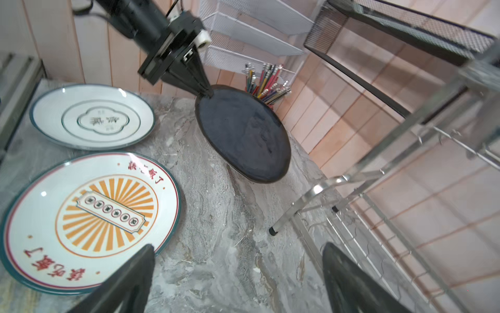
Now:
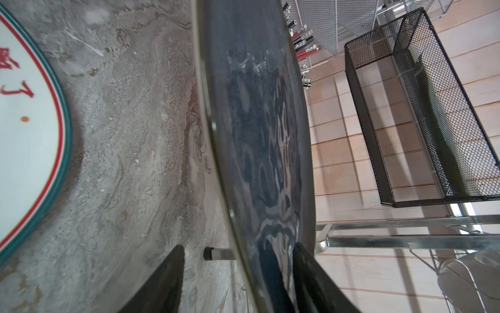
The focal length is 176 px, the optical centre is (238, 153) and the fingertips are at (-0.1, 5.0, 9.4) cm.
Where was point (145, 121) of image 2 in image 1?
[204, 172]
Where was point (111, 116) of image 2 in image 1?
[189, 176]
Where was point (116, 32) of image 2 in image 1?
[178, 142]
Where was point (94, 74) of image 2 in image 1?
[177, 163]
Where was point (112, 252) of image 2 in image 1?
[211, 233]
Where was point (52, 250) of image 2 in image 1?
[187, 233]
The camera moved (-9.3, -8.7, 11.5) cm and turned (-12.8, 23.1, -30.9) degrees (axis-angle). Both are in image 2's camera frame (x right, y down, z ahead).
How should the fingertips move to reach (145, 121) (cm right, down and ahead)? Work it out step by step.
In image 1: (204, 172)
Lens distortion: small, but non-square pixels can throw off triangulation
Depth ~ 20.8 cm
Right of the camera ~ -10.9 cm
Down from the camera ~ -3.5 cm
From the fingertips = (right, down, depth) - fingertips = (-10.9, -3.5, 20.8) - (-0.1, 5.0, 9.4) = (-10.8, -8.5, 11.4) cm
Would the fingertips close on that exact spot? no
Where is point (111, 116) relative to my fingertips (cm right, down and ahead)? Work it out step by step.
In image 1: (189, 176)
Lens distortion: small, but non-square pixels can throw off triangulation
Depth ~ 17.6 cm
Right of the camera ~ -12.6 cm
Down from the camera ~ -3.4 cm
From the fingertips = (right, down, depth) - fingertips = (-12.6, -3.4, 17.6) - (-0.1, 5.0, 9.4) = (-12.5, -8.4, 8.2) cm
Would the fingertips close on that exact spot? no
